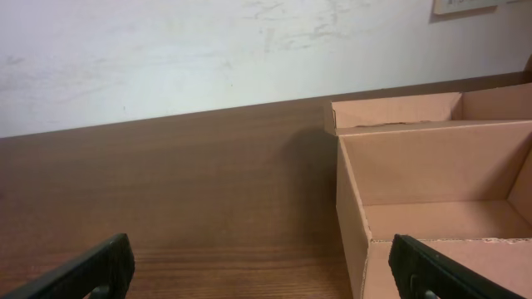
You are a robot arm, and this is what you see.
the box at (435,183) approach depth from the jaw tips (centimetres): 18
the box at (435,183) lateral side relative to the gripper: right
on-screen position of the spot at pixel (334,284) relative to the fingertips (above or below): below
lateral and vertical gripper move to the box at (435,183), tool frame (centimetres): right: 19, down: 9
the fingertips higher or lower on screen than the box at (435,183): lower
